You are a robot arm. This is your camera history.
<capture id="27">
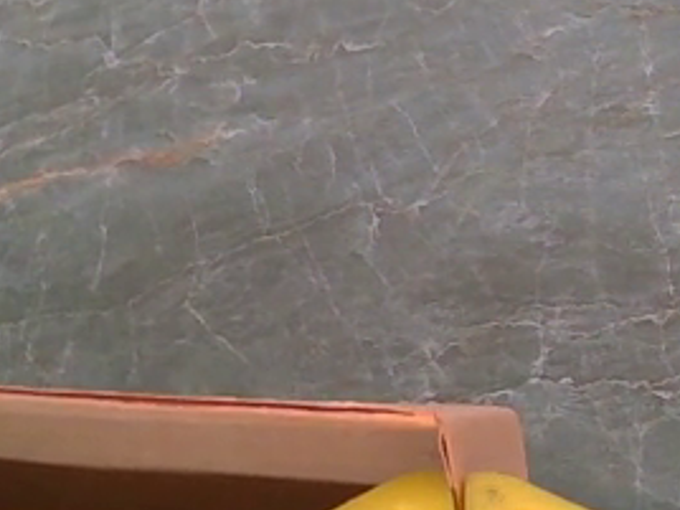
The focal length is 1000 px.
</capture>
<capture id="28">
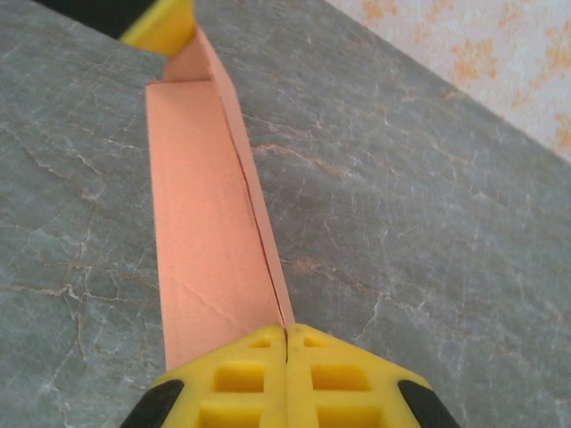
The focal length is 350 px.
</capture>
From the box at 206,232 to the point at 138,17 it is 3.3 in.
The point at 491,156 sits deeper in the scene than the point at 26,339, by 7.7 in.
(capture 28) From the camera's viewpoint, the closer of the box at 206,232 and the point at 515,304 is the box at 206,232.
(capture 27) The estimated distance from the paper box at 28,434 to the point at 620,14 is 8.8 in.
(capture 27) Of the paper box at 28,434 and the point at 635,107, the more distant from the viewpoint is the point at 635,107.
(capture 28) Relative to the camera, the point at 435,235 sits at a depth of 12.0 in.
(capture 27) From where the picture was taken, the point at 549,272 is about 9.8 in away.
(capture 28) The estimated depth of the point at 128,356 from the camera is 7.8 in.
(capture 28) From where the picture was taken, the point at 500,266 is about 12.0 in away.
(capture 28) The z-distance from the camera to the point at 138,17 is 5.0 in.
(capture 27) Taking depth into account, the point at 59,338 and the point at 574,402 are 5.5 in apart.
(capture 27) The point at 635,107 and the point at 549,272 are 2.3 in apart.
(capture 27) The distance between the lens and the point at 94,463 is 5.1 in.
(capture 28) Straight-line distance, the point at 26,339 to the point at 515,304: 13.6 in.
